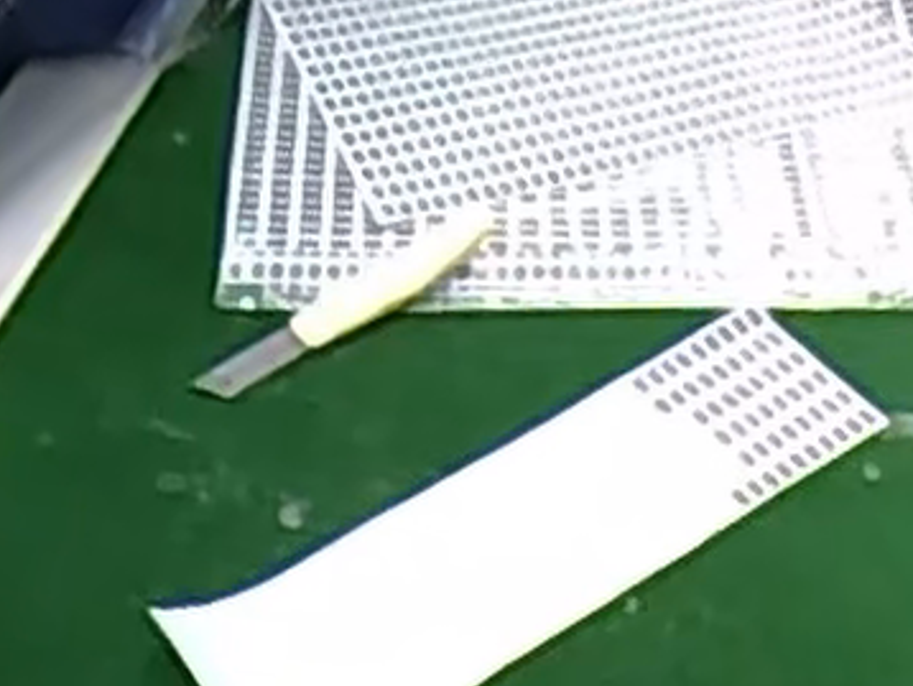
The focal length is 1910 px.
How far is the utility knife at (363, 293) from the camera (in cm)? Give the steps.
Edge pixels: (200, 394), (495, 223)
True size across the line of sight ≈ 8.9 cm
Apparent size = √((495 − 200)² + (394 − 223)²) = 341 px
Depth = focal length × true size / apparent size = 1910 × 8.9 / 341 = 49.9 cm
